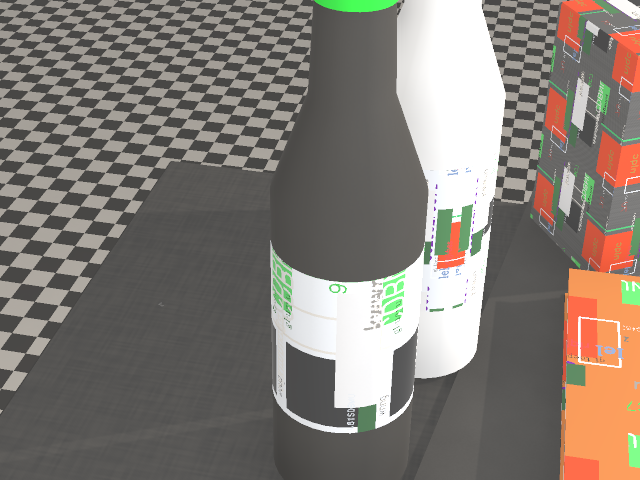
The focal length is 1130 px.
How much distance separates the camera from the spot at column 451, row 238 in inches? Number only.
19.7

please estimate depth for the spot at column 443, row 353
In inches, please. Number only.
21.2

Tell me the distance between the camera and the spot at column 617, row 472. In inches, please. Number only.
18.5

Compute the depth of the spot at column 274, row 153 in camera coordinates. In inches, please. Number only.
85.8

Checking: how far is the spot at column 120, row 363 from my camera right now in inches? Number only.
21.8

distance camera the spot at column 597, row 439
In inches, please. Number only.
19.1

